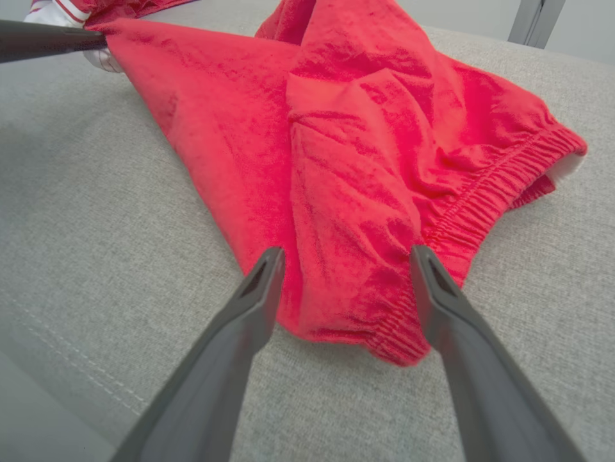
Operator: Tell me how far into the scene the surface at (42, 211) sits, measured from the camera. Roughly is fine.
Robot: 21 cm
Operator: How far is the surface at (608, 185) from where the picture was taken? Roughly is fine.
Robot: 17 cm
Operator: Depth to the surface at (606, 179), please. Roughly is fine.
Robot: 17 cm
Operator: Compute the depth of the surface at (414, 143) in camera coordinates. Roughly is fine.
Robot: 15 cm
